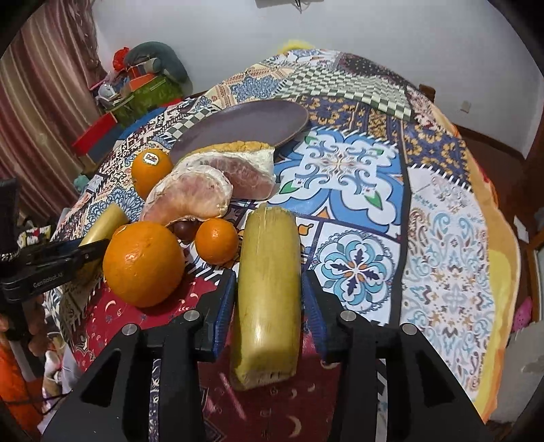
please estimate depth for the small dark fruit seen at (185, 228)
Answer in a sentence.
Measured from the camera, the small dark fruit seen at (185, 228) is 17.0 cm away.
